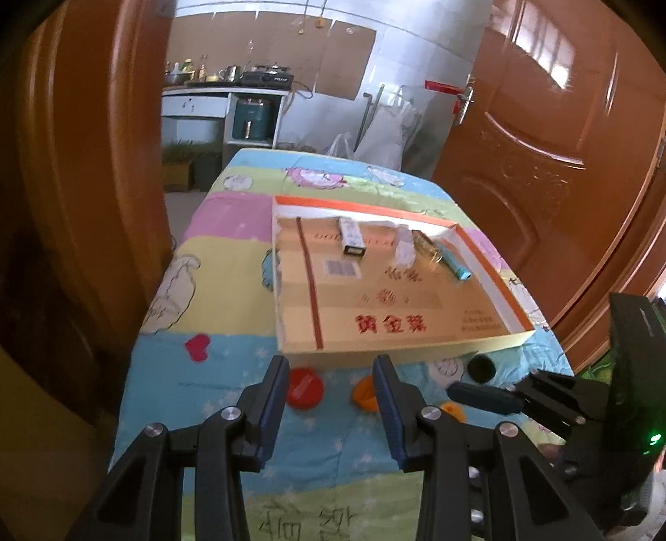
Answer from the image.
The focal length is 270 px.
Input: Going by depth from the camera, is the spot at pixel (393, 392) the nearer one relative to the spot at pixel (218, 332)?
Output: yes
Input: Going by depth from the camera, is the spot at pixel (488, 367) the nearer one relative to the spot at pixel (149, 160)?
Output: no
Input: Going by depth from the camera, is the spot at pixel (355, 335) the nearer one relative to the spot at pixel (230, 119)?
Output: yes
